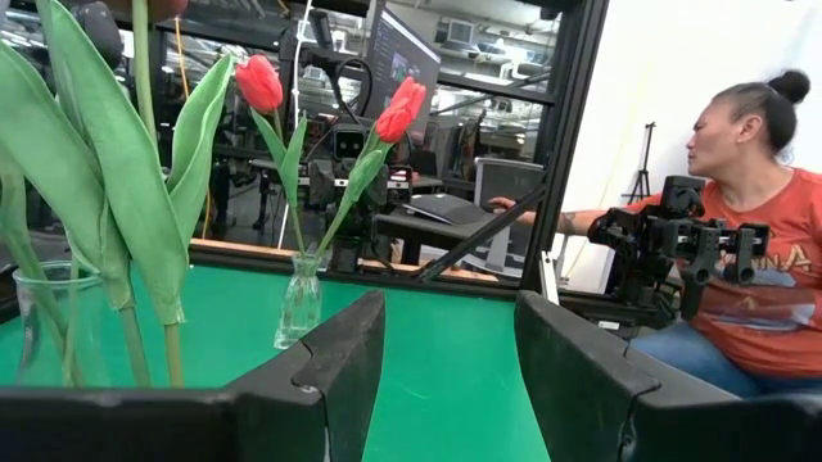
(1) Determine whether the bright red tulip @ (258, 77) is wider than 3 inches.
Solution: no
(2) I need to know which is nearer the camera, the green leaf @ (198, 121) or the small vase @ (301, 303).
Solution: the green leaf
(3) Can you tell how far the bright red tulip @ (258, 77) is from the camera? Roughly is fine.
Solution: about 14 inches
